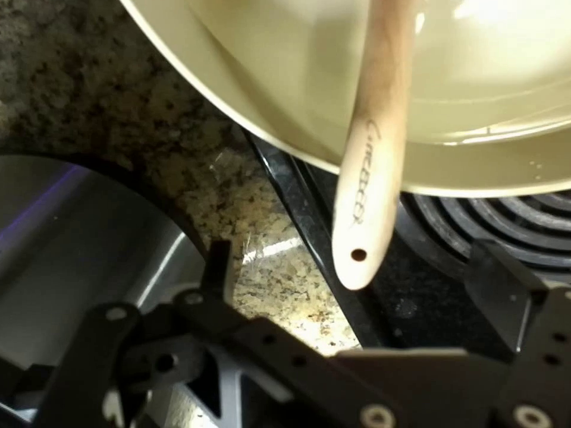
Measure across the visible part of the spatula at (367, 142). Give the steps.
Actual size ≈ 2.0 cm
Edges: (347, 140), (405, 148)
Size in the image = √((405 − 347)² + (148 − 140)²) = 59 px
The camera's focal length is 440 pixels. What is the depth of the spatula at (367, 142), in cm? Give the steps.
Distance = focal length × actual size ÷ size in the image = 440 × 2.0 ÷ 59 = 14.9 cm
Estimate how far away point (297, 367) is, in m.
0.08
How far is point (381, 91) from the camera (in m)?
0.15
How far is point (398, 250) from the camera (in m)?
0.27
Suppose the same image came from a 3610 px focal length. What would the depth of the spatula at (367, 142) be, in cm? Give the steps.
Distance = focal length × actual size ÷ size in the image = 3610 × 2.0 ÷ 59 = 122.4 cm
